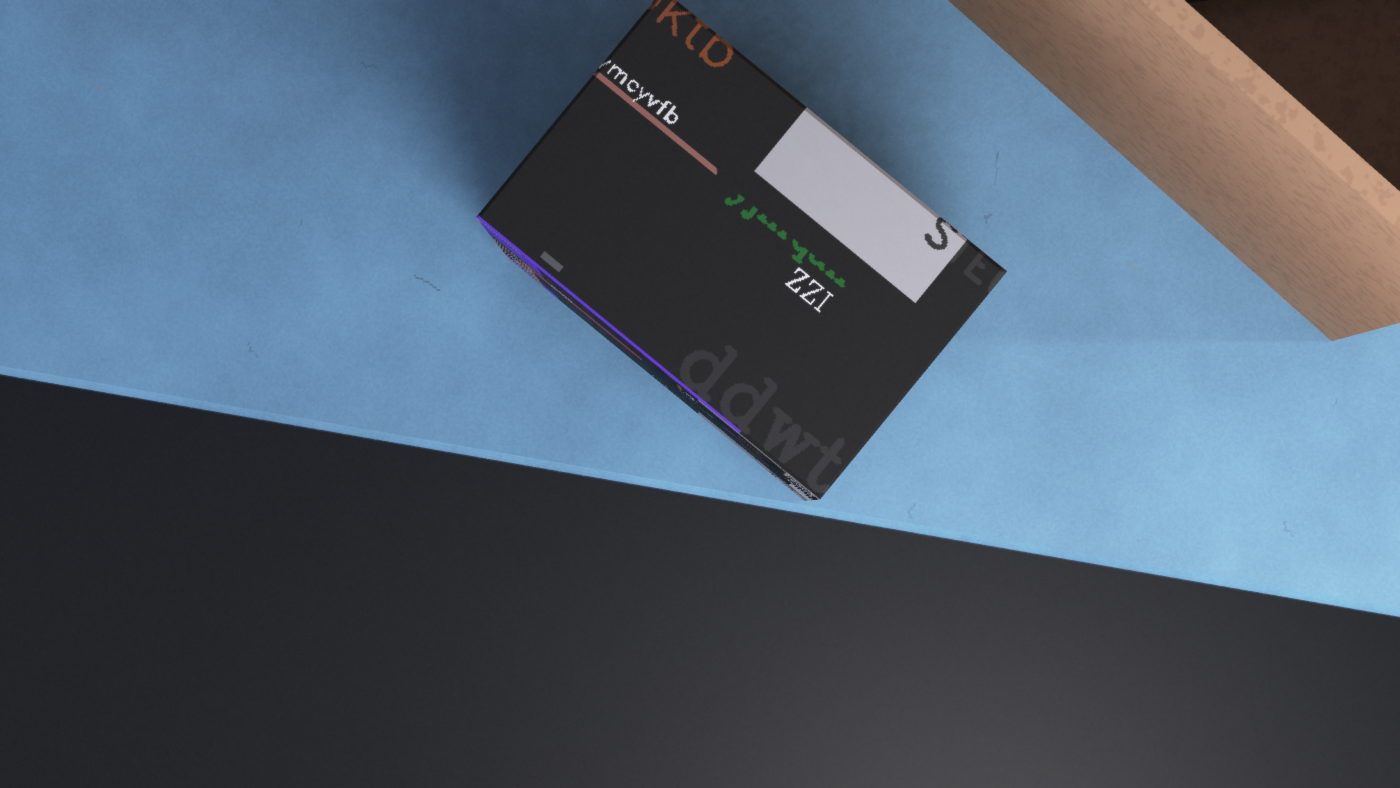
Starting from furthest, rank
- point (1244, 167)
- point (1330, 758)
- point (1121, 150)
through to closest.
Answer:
point (1330, 758)
point (1121, 150)
point (1244, 167)

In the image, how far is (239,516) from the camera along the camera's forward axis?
185.7 centimetres

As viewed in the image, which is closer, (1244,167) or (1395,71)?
(1244,167)

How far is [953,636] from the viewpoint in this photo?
1.856 m

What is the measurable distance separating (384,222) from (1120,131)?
0.593 ft

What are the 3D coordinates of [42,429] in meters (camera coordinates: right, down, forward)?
(-0.259, 0.014, 1.858)

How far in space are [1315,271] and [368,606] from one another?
0.839 metres

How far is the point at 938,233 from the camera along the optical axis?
99.1 centimetres

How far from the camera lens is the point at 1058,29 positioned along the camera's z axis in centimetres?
105.3

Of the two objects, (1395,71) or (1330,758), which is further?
(1330,758)

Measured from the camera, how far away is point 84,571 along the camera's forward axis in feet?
6.092

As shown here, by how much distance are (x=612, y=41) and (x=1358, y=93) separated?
182mm

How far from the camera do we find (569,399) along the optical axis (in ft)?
3.777

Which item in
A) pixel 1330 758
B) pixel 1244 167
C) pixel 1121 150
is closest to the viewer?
pixel 1244 167

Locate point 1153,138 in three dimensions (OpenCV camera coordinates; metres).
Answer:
(0.104, -0.059, 1.086)

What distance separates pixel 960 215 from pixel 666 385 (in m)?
0.089

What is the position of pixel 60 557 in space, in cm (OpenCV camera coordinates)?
(-25.1, 6.4, 185.7)

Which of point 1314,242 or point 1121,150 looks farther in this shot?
point 1121,150

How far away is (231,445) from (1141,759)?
0.378 meters

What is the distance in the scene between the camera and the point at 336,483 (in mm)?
1857

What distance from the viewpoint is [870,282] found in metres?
0.991

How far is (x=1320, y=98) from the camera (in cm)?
115.0

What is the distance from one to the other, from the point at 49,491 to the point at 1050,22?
2.885ft
